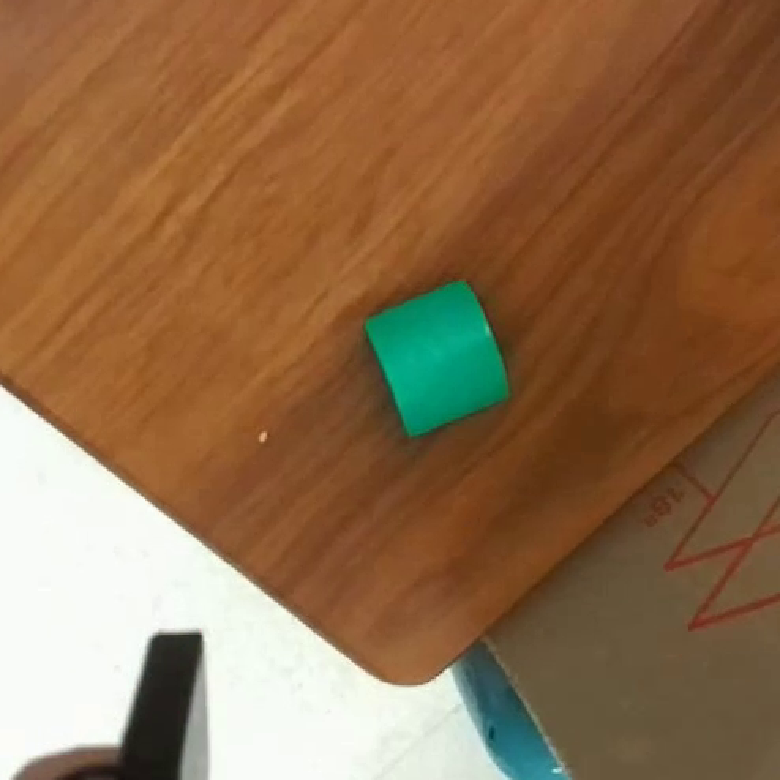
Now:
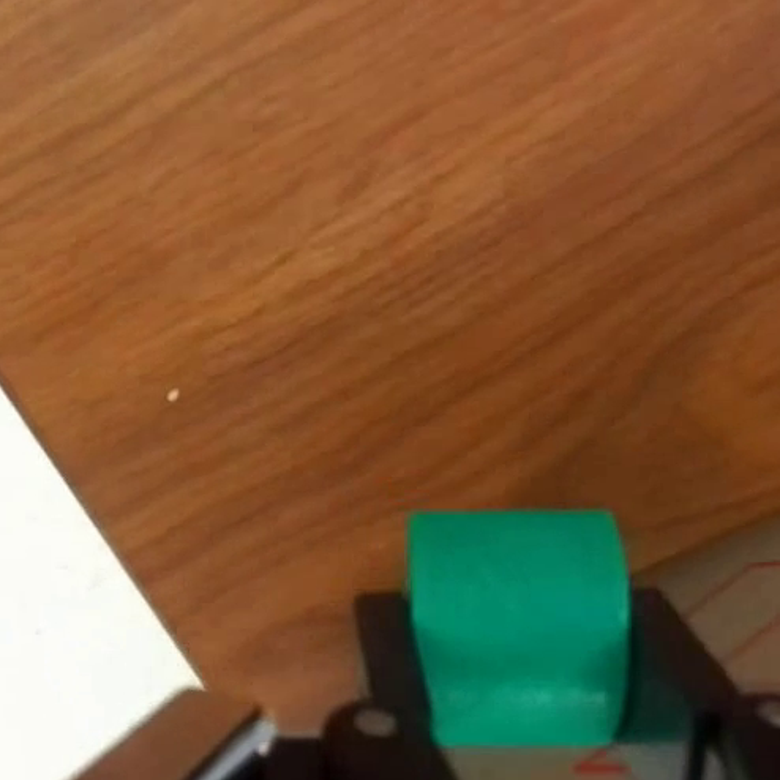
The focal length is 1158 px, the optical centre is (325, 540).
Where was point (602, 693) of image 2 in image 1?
moved
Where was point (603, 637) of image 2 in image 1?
moved
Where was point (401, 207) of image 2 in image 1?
[402, 226]
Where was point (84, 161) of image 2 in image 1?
[137, 276]
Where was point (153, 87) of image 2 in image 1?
[176, 199]
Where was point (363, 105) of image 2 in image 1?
[348, 156]
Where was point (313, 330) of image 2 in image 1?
[360, 347]
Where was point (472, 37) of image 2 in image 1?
[419, 73]
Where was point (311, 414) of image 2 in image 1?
[379, 414]
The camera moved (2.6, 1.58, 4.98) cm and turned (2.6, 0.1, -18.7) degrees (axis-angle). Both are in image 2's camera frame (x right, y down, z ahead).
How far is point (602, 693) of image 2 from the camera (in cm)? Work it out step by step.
Same point in image 1: it moved, so can't triangulate
Depth: about 15.9 cm
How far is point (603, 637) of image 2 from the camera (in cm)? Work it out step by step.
Same point in image 1: it moved, so can't triangulate
Depth: about 15.7 cm
